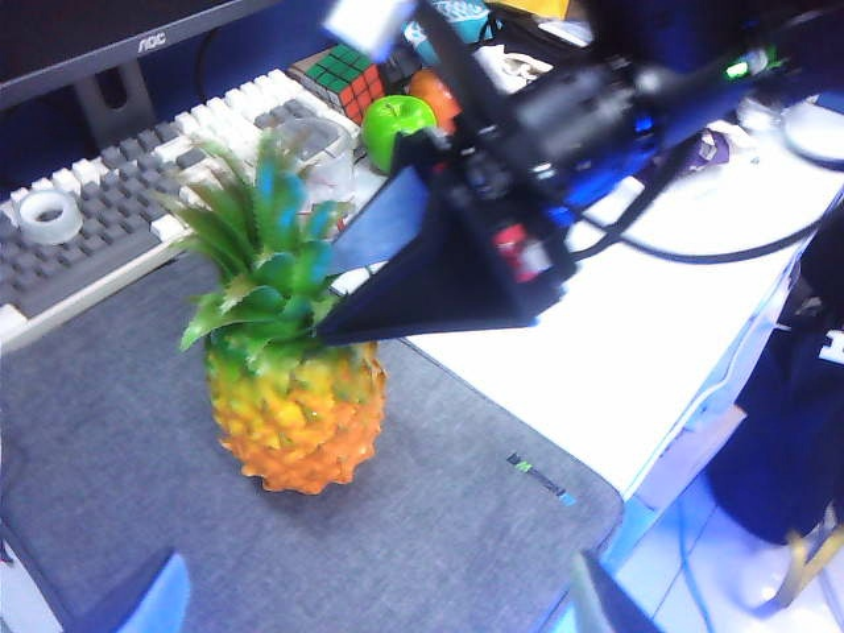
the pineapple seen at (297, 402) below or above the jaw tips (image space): Above.
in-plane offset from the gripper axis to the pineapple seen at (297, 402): Left: 6.2 cm, then down: 10.6 cm.
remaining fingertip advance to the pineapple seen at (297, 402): 18.1 cm.
